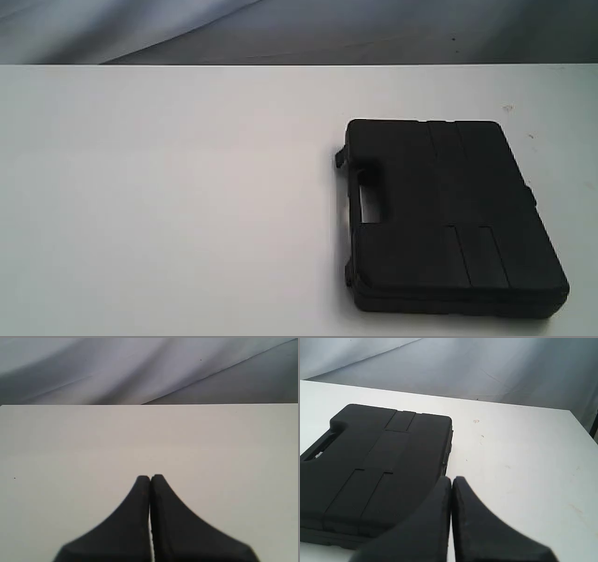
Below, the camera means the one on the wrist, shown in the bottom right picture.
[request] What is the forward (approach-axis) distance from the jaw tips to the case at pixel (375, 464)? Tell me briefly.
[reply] 18.2 cm in the pointing direction.
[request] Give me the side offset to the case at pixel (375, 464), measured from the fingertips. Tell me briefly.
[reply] 9.9 cm to the left, more or less.
